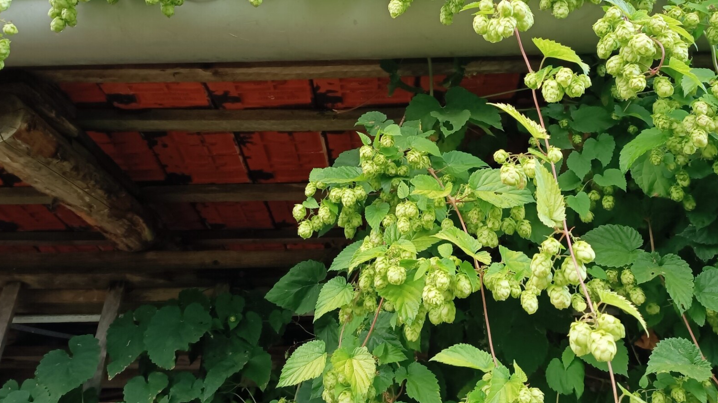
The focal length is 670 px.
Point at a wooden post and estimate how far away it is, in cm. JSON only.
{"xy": [56, 168], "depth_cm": 167.8}
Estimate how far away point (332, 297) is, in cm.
130.8
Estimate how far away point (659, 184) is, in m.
1.39
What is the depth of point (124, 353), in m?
2.02
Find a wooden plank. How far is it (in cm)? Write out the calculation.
Pixel: (266, 71)
Edge pixels: (33, 71), (523, 64)
Size in the image = √((523 - 33)² + (71 - 64)²) = 490 px
Real size ≈ 120.9 cm
Distance = focal length · real size / size in the image = 670 · 120.9 / 490 = 165.3 cm
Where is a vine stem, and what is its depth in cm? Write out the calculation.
Pixel: (478, 272)
Edge pixels: (431, 168), (496, 364)
Size in the image = √((496 - 431)² + (364 - 168)²) = 206 px
Real size ≈ 35.7 cm
Distance = focal length · real size / size in the image = 670 · 35.7 / 206 = 116.1 cm
